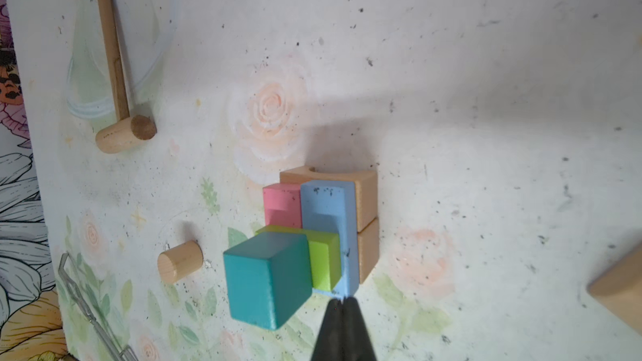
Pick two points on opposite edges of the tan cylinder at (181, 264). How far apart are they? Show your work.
Physical size ≈ 2.9 cm
Opposite edges: (173, 247), (187, 275)
Size in the image = sqrt((187 - 173)^2 + (275 - 247)^2) = 31 px
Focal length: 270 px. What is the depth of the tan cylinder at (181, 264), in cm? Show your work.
Depth = focal length * physical size / size in the image = 270 * 2.9 / 31 = 25.3 cm
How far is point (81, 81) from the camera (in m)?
0.352
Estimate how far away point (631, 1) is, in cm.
11.7
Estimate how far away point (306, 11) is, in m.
0.189
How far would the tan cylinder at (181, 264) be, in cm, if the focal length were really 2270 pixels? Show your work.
Depth = focal length * physical size / size in the image = 2270 * 2.9 / 31 = 212.4 cm
